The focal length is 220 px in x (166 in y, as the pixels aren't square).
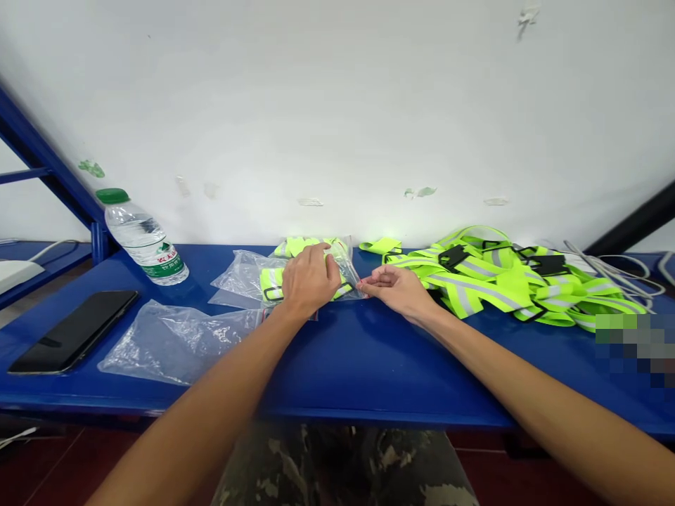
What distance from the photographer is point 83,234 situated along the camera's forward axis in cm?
47.9

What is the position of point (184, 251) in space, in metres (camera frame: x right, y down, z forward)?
(-0.397, -0.004, 0.522)

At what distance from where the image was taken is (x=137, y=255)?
0.310 meters

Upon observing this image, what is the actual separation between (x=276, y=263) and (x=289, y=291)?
0.079 meters

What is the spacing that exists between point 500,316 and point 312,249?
0.344 metres

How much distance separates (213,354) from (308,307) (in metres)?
0.148

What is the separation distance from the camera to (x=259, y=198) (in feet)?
1.446

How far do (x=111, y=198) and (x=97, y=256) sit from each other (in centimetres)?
33.6

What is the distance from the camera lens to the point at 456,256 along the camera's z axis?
0.430 meters

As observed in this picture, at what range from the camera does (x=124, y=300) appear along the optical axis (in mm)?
339

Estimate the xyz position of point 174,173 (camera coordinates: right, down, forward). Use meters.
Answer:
(-0.321, -0.209, 0.397)

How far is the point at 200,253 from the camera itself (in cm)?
53.3

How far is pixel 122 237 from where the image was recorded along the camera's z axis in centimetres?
28.6

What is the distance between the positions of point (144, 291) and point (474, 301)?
0.564 m

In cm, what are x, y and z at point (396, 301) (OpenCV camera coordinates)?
(7.6, 8.6, 30.5)

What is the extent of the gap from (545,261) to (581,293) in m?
0.104

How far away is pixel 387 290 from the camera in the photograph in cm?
31.2

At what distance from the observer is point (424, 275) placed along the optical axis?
16.60 inches
